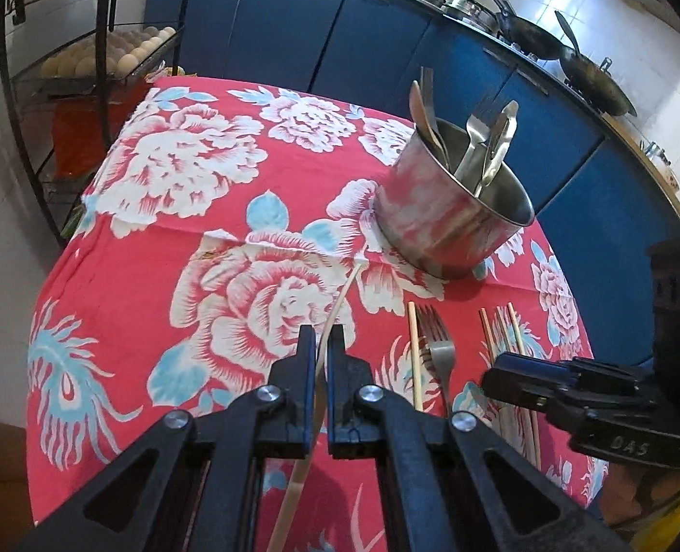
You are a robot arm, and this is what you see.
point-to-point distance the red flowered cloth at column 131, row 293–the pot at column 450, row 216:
20.4 cm
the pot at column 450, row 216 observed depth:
18.7 cm
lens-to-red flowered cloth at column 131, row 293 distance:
13.8 cm
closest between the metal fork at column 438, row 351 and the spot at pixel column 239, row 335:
the spot at pixel column 239, row 335
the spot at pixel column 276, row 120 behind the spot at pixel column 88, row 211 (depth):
13.2 cm
